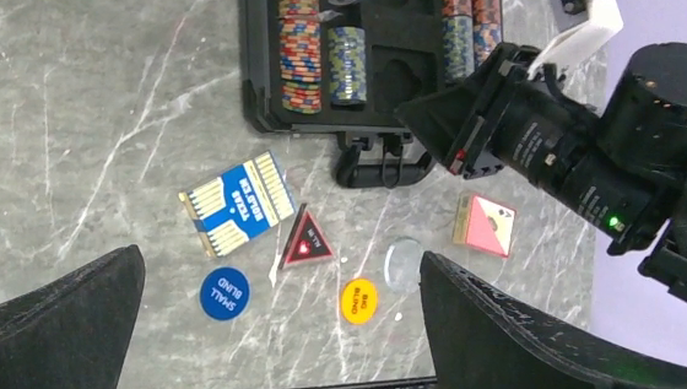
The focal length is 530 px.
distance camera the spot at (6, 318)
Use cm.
8.7 centimeters
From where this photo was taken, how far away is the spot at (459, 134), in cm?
39.9 centimeters
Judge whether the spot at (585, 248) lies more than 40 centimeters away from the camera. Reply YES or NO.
YES
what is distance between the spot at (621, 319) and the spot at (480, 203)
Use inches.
14.7 inches
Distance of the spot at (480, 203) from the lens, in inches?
26.6 inches
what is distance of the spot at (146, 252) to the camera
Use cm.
44.0 centimeters
